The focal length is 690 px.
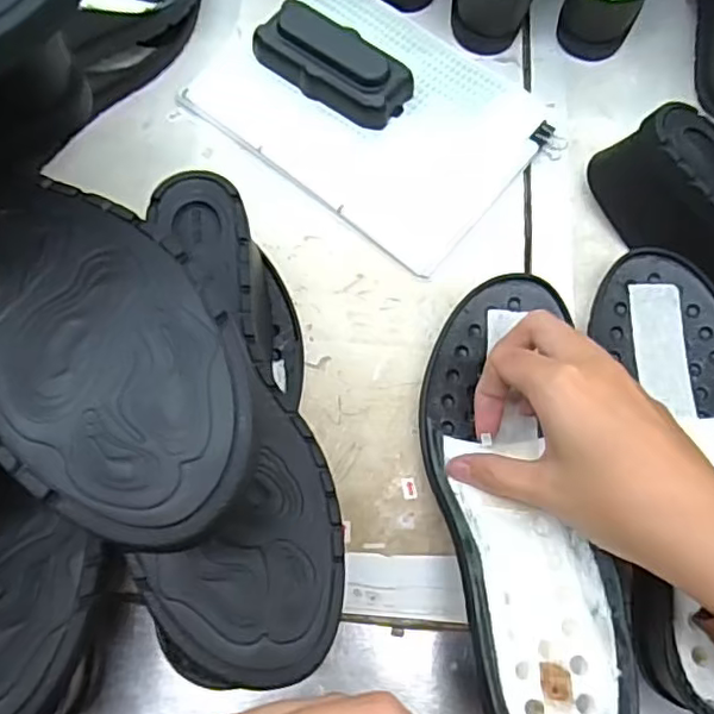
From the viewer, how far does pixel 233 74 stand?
470mm

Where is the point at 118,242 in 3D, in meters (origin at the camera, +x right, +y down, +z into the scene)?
(-0.089, -0.043, 0.256)

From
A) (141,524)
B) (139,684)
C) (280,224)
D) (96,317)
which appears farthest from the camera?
(280,224)

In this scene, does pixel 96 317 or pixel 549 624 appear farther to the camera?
pixel 549 624

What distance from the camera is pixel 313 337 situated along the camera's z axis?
40.9cm

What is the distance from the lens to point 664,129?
0.40m

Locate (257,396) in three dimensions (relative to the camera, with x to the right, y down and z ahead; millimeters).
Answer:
(-45, 18, 312)

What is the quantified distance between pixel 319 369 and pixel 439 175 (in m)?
0.16

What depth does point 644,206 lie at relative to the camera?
0.42 metres

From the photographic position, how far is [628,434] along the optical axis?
0.29 metres

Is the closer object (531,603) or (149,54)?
(531,603)

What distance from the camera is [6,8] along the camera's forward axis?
0.21 m

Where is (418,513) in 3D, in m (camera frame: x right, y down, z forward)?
(0.033, 0.085, 0.373)

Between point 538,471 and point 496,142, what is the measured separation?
245 mm

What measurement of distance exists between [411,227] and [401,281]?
38 millimetres

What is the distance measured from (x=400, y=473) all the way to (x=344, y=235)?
15.3 cm

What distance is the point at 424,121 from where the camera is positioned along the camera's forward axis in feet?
1.51

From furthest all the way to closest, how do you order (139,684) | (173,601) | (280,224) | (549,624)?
(280,224), (139,684), (549,624), (173,601)

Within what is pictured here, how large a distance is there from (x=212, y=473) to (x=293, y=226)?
23.9 cm

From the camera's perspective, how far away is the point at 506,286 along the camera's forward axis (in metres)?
0.41

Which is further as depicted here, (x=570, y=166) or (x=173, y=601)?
(x=570, y=166)

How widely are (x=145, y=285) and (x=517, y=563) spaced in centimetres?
22.3

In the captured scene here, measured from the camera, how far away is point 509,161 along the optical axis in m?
0.46
